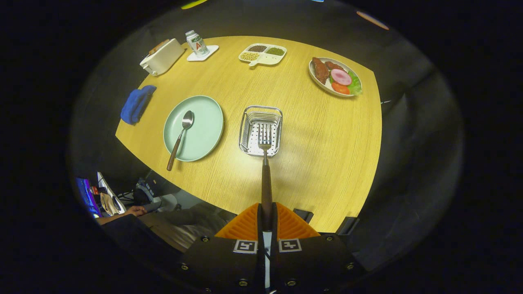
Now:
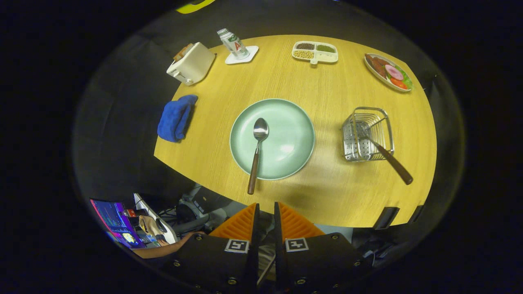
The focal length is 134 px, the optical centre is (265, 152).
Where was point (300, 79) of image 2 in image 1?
[233, 79]
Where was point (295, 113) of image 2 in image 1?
[214, 109]
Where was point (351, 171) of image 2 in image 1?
[254, 165]
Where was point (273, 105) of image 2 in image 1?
[201, 101]
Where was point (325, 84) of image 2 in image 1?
[253, 84]
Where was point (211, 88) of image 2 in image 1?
[168, 81]
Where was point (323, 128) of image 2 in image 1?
[237, 123]
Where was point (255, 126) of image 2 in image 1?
[184, 117]
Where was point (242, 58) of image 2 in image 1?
[200, 56]
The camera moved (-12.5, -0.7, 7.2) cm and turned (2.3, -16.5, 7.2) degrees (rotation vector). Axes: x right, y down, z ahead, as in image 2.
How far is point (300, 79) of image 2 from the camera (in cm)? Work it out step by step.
Match in image 1: (233, 79)
Lens distortion: too large to triangulate
Depth by eye ≈ 32.6 cm
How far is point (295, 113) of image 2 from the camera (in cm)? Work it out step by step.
Match in image 1: (214, 109)
Lens distortion: too large to triangulate
Depth by eye ≈ 30.4 cm
